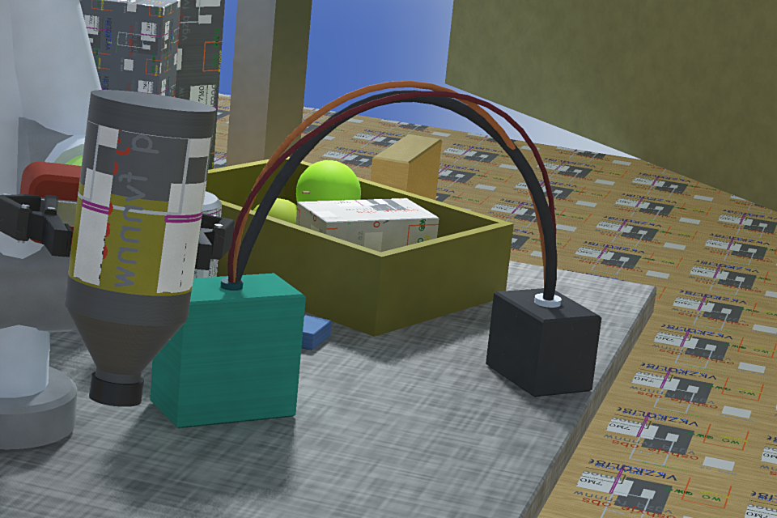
how much deeper in the frame is the spot at (712, 316) than the block located at (315, 332)
A: 2.99 metres B: 1.73 metres
Answer: A
Could you estimate how far the bottle located at (136, 232) is from the camera?
A: 1.44 metres B: 0.69 metres C: 0.99 metres D: 2.09 metres
Answer: C
What is the distance between the camera and the spot at (316, 323)?
A: 0.73 metres B: 0.34 metres C: 3.51 metres D: 1.61 metres
Answer: D
Does the spot at (251, 269) appear closer to the camera than the spot at (720, 475) in this picture?
A: Yes B: No
Answer: A
the spot at (365, 126) further than 9 metres from cam
A: No B: Yes
Answer: A
The spot at (261, 239) is how far from the camera?
A: 3.57 metres B: 1.70 metres
Answer: B
the depth at the spot at (278, 405)?
A: 5.02 metres B: 1.42 metres C: 2.16 metres D: 3.29 metres
Answer: B
